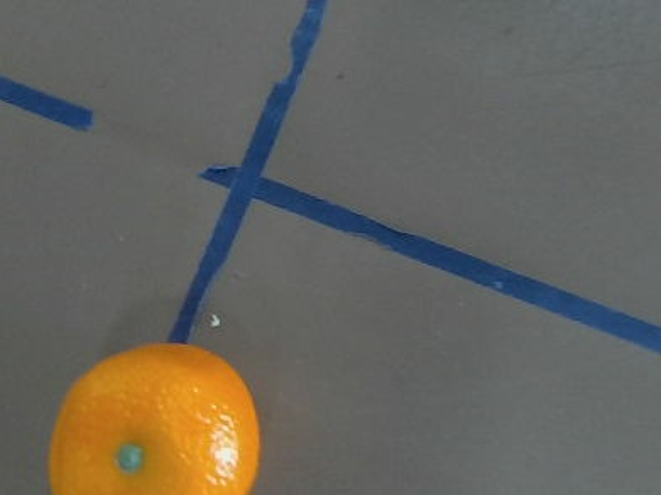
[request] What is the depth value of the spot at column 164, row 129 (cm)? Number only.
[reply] 33.0
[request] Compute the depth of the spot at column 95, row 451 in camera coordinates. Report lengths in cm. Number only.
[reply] 29.0
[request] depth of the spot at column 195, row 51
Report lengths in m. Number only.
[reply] 0.331
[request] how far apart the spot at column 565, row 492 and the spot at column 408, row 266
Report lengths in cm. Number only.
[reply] 10.5
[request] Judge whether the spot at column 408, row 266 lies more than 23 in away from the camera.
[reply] No
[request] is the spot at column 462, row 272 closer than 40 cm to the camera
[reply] Yes
